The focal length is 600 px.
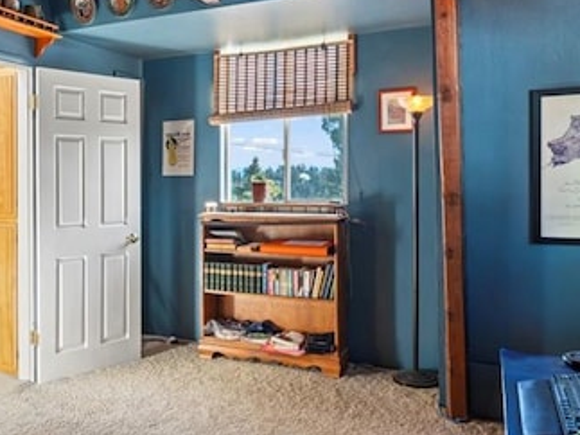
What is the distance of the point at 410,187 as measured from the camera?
4153 mm

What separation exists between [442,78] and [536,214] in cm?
82

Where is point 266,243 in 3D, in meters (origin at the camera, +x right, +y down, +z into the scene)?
(-0.18, 0.18, 4.25)

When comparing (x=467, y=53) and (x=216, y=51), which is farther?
(x=216, y=51)

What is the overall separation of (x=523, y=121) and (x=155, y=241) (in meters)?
2.95

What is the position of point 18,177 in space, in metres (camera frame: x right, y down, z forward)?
(-1.76, -0.26, 3.71)

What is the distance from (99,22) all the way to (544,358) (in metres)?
3.21

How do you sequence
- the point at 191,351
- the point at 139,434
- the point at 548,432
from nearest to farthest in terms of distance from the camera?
the point at 548,432 → the point at 139,434 → the point at 191,351

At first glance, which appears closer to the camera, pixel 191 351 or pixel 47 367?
pixel 47 367

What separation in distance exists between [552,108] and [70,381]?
3.15 metres

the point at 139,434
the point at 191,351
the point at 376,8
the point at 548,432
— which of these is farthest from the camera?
the point at 191,351

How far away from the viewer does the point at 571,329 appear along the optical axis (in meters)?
3.17

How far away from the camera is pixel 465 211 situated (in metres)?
3.29

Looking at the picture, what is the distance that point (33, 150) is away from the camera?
3653 mm

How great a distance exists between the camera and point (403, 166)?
4152 mm

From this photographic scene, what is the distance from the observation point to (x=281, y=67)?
4.36 m

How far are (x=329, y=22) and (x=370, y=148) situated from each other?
0.89 metres

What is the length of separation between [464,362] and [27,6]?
10.8 ft

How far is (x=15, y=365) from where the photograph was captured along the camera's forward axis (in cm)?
381

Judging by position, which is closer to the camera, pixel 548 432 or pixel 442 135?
pixel 548 432

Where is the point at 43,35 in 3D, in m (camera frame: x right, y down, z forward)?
(-1.59, -1.18, 3.66)

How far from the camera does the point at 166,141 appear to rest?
15.7 feet

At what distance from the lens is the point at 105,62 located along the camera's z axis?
4.39 meters
